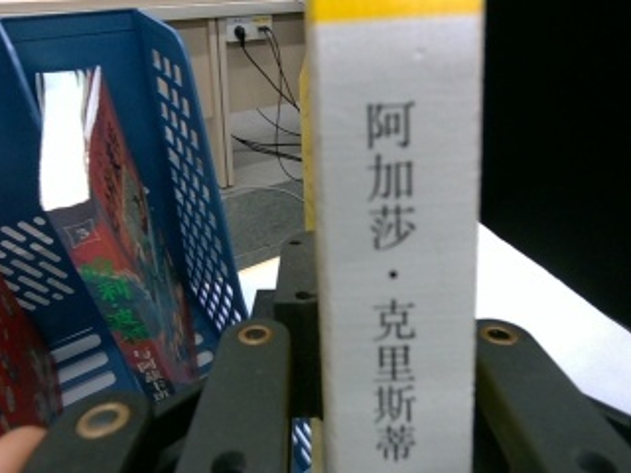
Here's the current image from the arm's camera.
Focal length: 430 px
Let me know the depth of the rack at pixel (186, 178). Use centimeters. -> 32
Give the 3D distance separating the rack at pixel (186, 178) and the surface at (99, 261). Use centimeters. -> 16
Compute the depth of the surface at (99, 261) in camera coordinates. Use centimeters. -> 18
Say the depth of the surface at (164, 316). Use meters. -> 0.29
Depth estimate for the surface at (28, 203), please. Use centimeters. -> 31
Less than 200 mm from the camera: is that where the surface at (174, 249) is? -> no
